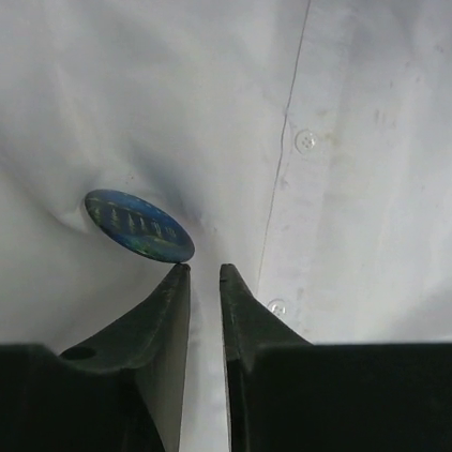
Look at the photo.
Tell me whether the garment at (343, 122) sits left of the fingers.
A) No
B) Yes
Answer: A
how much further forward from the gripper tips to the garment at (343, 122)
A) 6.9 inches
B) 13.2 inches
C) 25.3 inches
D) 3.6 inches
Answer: D
